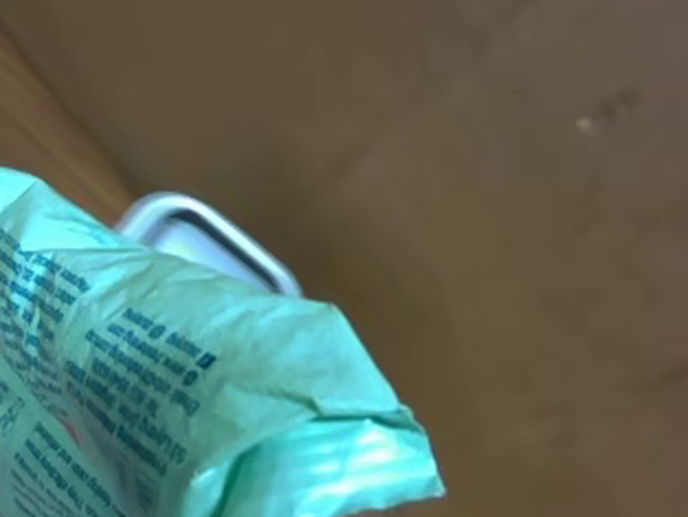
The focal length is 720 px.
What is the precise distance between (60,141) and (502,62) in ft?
0.85

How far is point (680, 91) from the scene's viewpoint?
0.825 ft

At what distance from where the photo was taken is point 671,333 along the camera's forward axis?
28.4 cm

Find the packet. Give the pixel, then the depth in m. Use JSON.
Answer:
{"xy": [148, 421], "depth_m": 0.084}

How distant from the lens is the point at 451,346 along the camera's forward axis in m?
0.34

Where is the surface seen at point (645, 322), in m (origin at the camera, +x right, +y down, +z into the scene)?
(0.110, 0.024, 0.288)

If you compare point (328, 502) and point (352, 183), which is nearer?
point (328, 502)

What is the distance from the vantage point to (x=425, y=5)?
0.938ft

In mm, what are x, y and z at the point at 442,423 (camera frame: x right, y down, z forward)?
(48, 82, 364)

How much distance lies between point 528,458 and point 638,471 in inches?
1.82

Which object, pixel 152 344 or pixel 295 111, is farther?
pixel 295 111

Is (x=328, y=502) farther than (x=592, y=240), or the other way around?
(x=592, y=240)

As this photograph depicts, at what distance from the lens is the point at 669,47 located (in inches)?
9.80

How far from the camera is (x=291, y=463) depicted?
80 millimetres

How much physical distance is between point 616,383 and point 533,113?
113 mm

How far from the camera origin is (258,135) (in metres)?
0.36

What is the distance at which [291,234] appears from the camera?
370mm

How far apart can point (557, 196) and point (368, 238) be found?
90 millimetres
